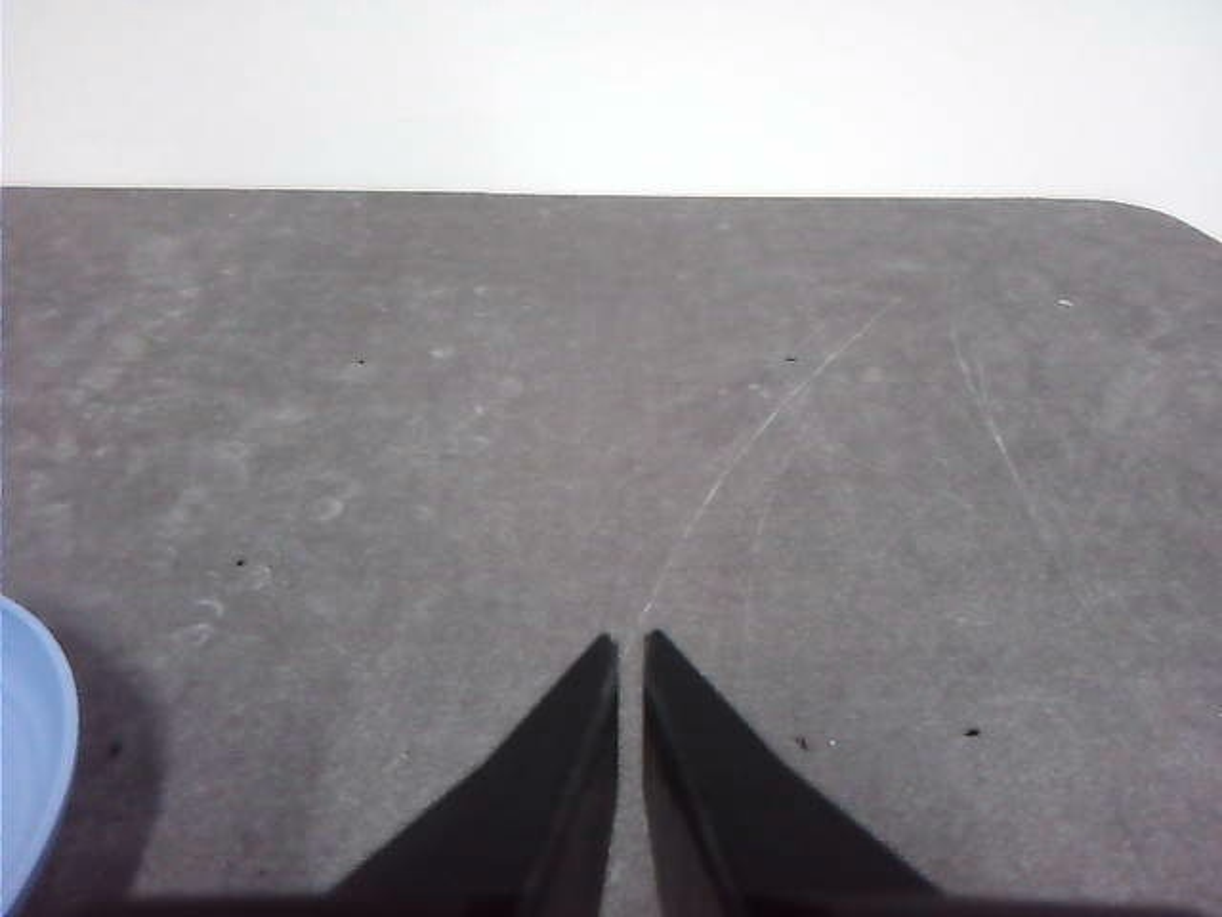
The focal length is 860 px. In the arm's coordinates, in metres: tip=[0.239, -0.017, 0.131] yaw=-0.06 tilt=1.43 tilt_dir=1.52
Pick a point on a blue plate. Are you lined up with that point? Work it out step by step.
Blue plate: pixel (29, 755)
Spot straight below the gripper: below the image
Gap right in the image ≈ -0.163 m
Gap up in the image ≈ 0.068 m
Image right, in the arm's axes = (cos(yaw), sin(yaw)) = (cos(-0.06), sin(-0.06)) = (0.998, -0.060)
Image up, in the arm's axes = (-sin(yaw), cos(yaw)) = (0.060, 0.998)
Move = gap right × image right + gap up × image up = -0.163 × (0.998, -0.060) + 0.068 × (0.060, 0.998) = (-0.159, 0.078) m
Goal = tip + move = (0.239, -0.017) + (-0.159, 0.078) = (0.080, 0.061) m
Distance to move = √((-0.159)² + 0.078²) = 0.177 m
Lined up (within 0.02 m)? 0.177 ≥ 0.02, so no
